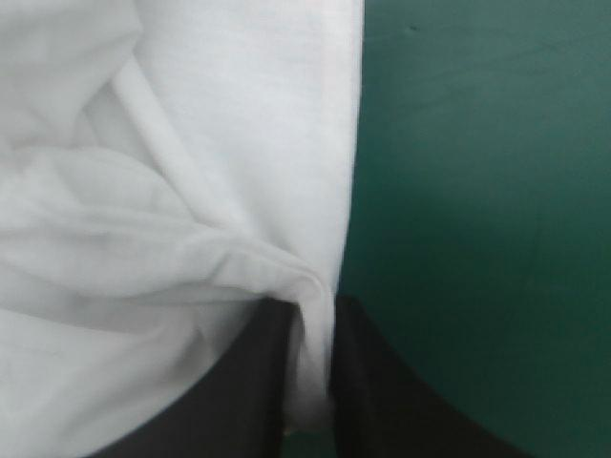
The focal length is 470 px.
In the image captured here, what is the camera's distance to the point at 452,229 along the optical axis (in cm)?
10.8

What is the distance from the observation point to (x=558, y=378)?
0.120m

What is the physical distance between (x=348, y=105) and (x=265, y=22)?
0.025m

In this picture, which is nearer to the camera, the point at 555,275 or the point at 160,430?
the point at 160,430

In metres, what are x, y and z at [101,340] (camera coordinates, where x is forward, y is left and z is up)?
(0.118, 0.050, -0.033)

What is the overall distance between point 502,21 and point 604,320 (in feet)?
0.243

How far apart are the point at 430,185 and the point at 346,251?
0.024m

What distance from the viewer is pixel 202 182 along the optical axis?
0.109 meters

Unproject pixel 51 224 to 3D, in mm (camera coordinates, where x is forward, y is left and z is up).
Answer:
(101, 54, -4)

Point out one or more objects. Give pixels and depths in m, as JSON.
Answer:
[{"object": "white T-shirt", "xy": [171, 142], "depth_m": 0.107}]

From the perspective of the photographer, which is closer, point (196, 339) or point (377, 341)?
point (377, 341)

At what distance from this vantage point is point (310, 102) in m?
0.104

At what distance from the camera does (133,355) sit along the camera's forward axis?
118 millimetres

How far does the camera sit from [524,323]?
0.377 feet

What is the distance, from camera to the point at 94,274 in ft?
0.344

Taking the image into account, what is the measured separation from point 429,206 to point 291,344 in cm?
4.4

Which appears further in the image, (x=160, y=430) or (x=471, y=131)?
(x=471, y=131)

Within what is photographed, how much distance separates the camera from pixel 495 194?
0.342ft
